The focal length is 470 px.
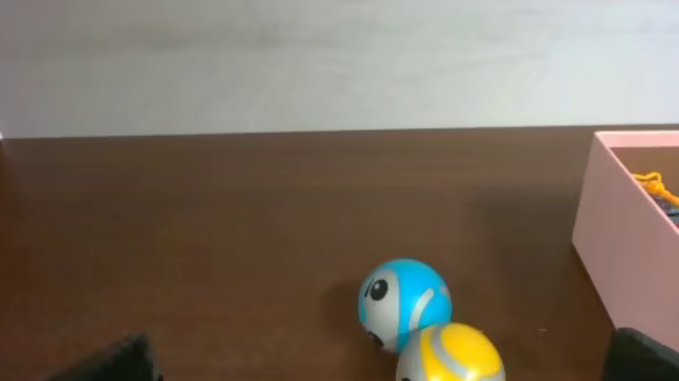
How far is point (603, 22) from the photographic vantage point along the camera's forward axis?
531 millimetres

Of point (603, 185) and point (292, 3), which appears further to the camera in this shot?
point (292, 3)

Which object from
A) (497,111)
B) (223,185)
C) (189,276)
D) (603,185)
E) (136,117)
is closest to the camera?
(603,185)

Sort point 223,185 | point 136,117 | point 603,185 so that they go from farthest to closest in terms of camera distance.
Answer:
point 136,117
point 223,185
point 603,185

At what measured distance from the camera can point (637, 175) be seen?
339 mm

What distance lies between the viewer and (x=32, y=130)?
2.245 feet

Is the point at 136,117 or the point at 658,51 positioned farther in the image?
the point at 136,117

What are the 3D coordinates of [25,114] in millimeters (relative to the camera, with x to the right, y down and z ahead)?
(-422, -103, 674)

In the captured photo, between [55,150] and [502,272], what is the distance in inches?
22.91

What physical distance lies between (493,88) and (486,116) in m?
0.04

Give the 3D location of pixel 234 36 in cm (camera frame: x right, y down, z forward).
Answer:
(-12.6, -18.8, 58.8)

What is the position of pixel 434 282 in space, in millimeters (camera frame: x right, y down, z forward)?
(59, 56, 285)

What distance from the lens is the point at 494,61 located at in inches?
22.34

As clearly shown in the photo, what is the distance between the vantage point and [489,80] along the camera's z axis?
58.0 centimetres

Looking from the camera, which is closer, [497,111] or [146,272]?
[146,272]

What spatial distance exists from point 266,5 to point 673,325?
0.52m

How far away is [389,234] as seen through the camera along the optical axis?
16.52 inches

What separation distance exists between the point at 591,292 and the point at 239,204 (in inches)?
13.11

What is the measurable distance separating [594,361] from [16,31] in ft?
2.37

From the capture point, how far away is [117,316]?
1.186 feet

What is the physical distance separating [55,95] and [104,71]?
0.270 feet

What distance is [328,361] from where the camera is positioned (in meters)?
0.30

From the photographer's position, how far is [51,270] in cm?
41.9
